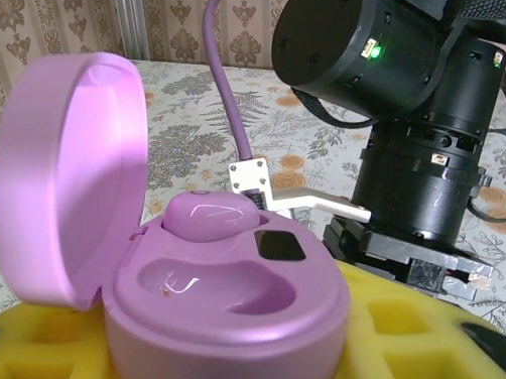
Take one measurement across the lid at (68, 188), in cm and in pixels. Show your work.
Real size ≈ 3.6 cm
Opposite edges: (66, 305), (71, 54)
Apparent size = √((71 - 66)² + (305 - 54)²) = 251 px
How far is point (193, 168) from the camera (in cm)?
46.0
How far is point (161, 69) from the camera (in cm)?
78.9
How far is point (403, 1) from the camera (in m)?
0.161
